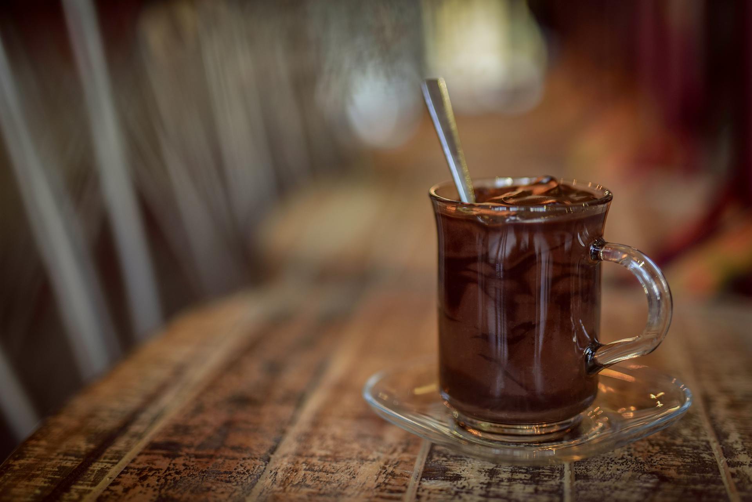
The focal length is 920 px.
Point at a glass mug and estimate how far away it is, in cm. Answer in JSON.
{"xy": [528, 308], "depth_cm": 36.6}
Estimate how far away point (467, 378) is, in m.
0.382
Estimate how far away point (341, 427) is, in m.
0.413
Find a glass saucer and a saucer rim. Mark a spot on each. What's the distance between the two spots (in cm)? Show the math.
Glass saucer: pixel (593, 434), depth ≈ 38.2 cm
Saucer rim: pixel (510, 448), depth ≈ 36.9 cm
Gap in the image plane ≈ 3.7 cm
Depth gap = 38.2 − 36.9 = 1.3 cm
Total distance = √(gap in the image plane² + depth gap²) = √(3.7² + 1.3²) = 3.9 cm
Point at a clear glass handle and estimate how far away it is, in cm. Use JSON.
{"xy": [654, 305], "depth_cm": 36.8}
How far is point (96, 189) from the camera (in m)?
0.513
